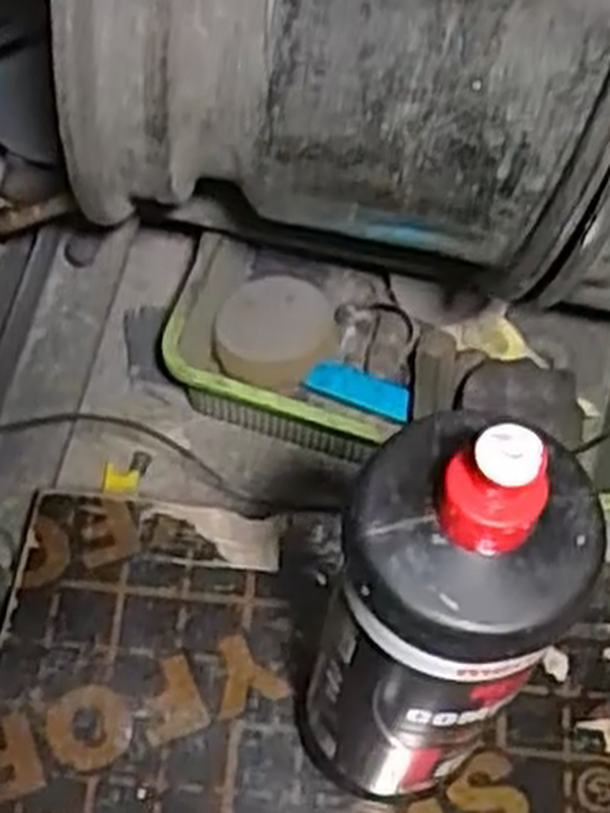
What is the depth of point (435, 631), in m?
0.416
